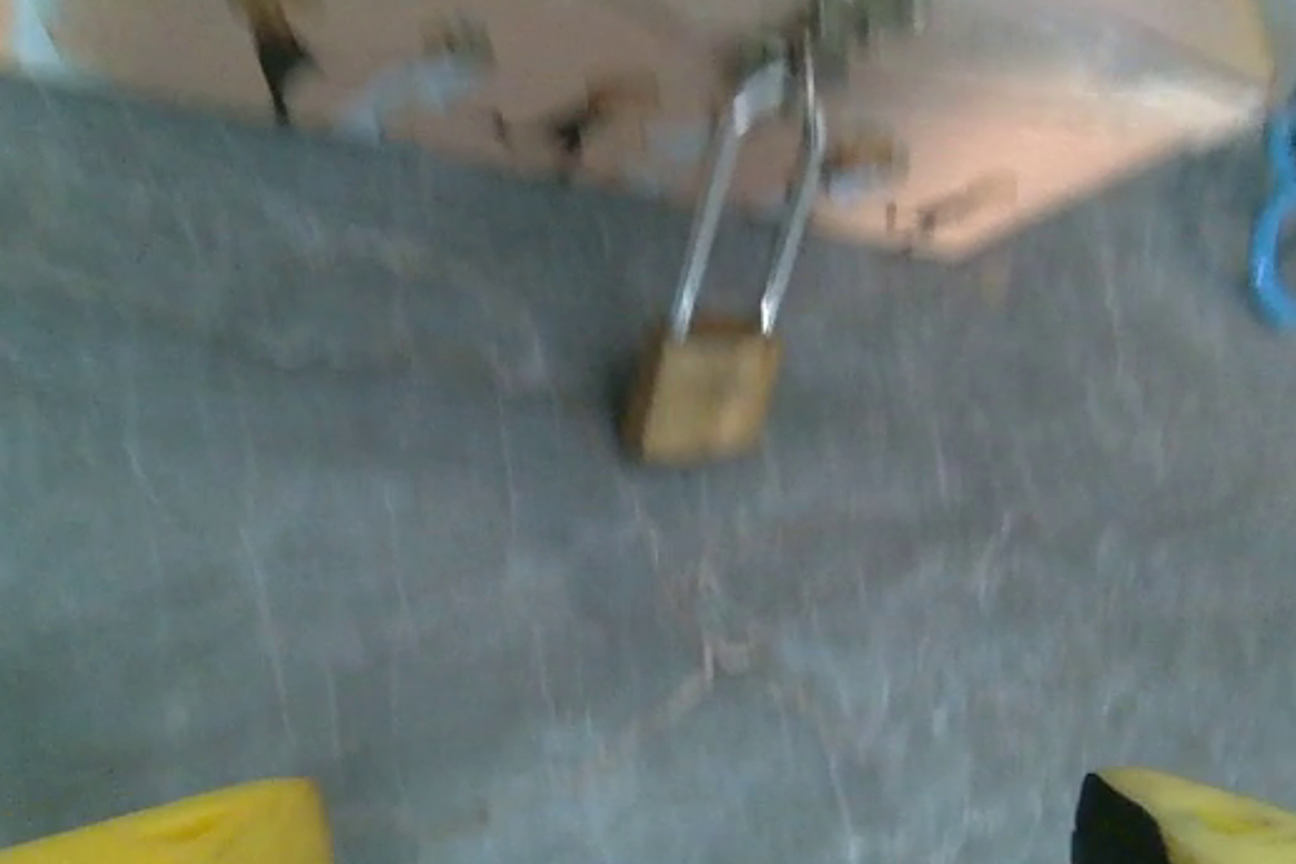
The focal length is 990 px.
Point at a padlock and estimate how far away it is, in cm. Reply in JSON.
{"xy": [704, 385], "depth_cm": 18.9}
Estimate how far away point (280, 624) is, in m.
0.154
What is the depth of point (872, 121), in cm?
19.4
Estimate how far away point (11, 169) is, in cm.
14.6
